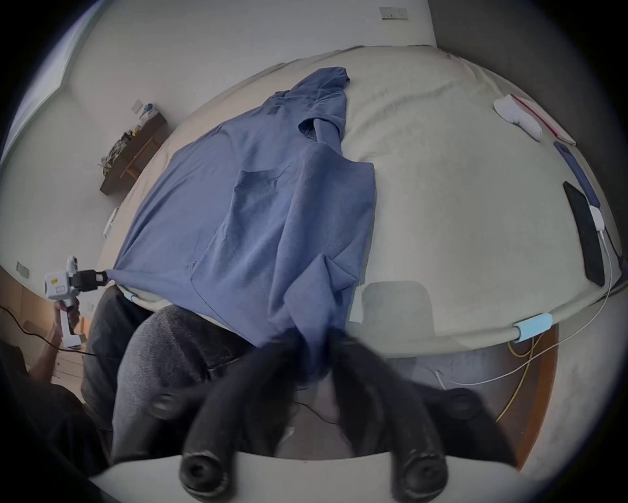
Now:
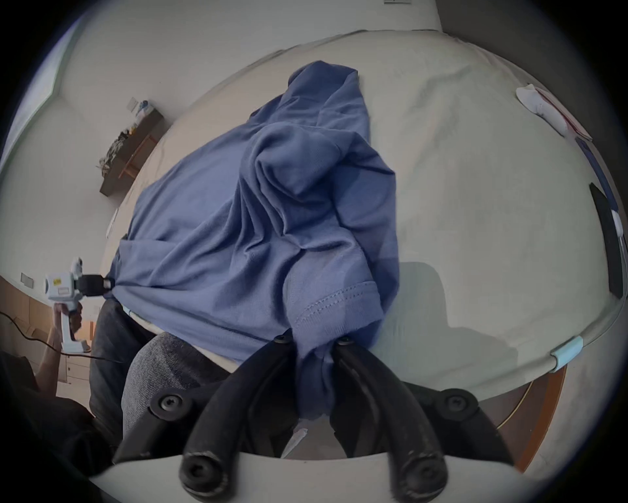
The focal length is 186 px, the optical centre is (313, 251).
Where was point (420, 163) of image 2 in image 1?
[400, 170]
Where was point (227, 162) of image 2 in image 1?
[238, 166]
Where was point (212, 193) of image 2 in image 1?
[225, 193]
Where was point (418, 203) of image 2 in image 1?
[396, 201]
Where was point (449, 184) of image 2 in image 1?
[423, 186]
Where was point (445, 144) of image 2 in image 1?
[423, 155]
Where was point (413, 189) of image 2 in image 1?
[393, 190]
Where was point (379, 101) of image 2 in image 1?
[371, 118]
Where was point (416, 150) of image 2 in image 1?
[397, 160]
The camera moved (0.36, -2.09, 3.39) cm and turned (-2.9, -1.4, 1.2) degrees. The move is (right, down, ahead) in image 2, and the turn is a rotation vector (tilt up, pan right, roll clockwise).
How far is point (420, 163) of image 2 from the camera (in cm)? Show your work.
Same point in image 1: (400, 170)
Lens distortion: too large to triangulate
Estimated depth ≈ 12.5 cm
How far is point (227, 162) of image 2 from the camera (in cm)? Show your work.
Same point in image 1: (238, 166)
Lens distortion: too large to triangulate
Estimated depth ≈ 20.9 cm
